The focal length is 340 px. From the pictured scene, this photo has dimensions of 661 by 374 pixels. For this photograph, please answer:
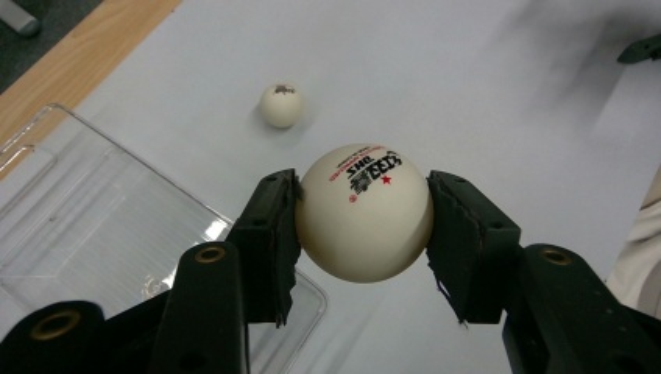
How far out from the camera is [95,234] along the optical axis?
29.6cm

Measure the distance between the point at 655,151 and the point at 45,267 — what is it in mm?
567

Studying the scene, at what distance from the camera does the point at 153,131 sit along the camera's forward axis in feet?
1.06

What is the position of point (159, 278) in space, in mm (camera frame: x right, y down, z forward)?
(-144, 78, 286)

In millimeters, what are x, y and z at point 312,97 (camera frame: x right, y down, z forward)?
(-16, -89, 336)

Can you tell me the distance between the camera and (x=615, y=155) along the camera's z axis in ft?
1.05

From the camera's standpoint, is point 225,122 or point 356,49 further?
point 356,49

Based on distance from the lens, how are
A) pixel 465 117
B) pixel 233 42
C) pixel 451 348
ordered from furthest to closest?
pixel 233 42
pixel 465 117
pixel 451 348

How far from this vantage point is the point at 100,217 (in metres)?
0.30

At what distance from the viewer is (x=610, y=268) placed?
0.29 m

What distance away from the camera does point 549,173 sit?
12.42 inches

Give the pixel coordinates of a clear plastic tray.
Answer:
[84,226]

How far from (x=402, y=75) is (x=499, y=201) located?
15.5cm

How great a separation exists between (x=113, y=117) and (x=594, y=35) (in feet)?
1.66

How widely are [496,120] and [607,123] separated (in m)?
0.11

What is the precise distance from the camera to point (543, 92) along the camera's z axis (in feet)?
1.11

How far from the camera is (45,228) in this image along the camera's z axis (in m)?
0.30

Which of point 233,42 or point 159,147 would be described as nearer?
point 159,147

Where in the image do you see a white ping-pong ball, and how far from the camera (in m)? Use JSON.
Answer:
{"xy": [362, 212], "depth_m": 0.074}
